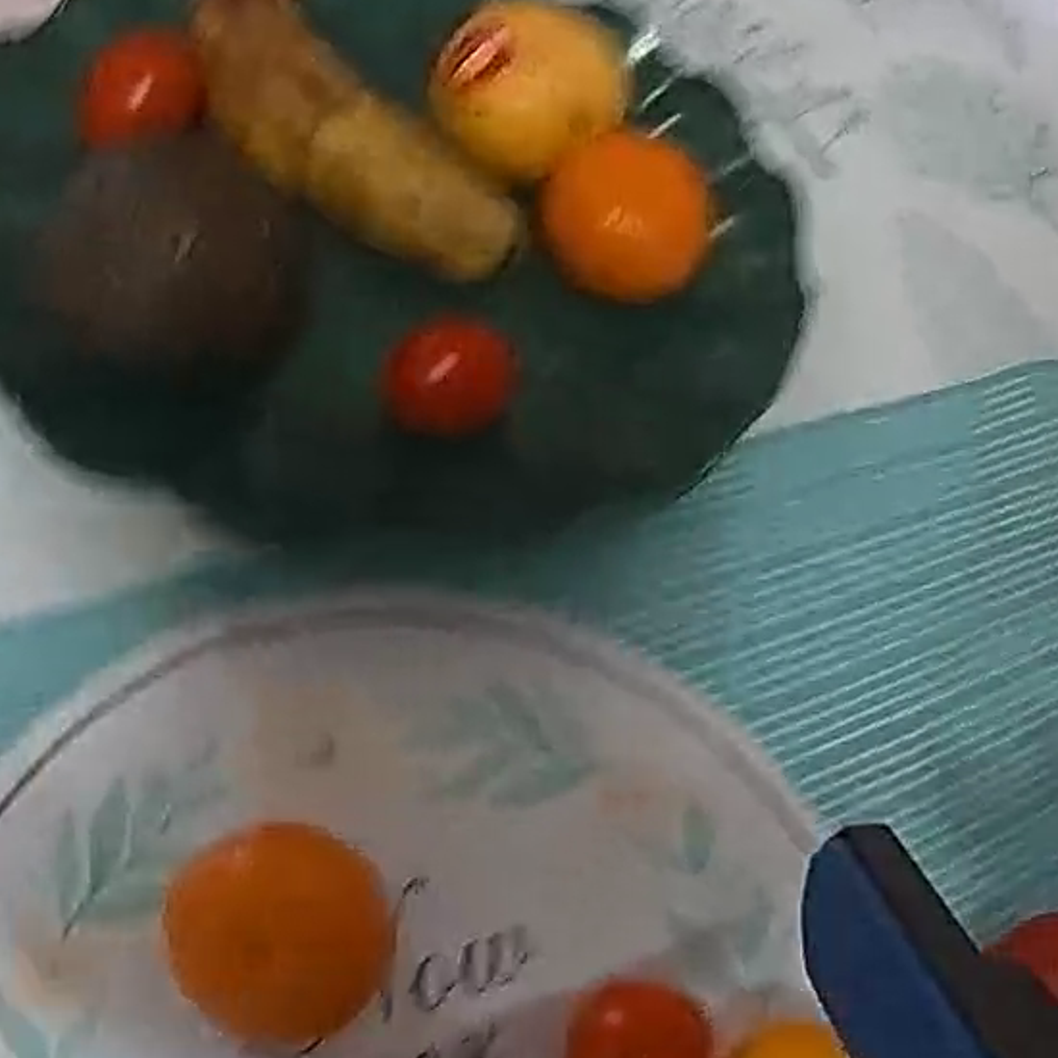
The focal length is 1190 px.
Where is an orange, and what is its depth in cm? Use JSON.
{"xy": [272, 918], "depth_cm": 19.0}
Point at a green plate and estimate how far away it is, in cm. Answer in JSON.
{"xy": [635, 397], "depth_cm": 29.2}
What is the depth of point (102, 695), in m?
0.24
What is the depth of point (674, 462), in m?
0.27
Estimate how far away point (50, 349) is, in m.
0.26
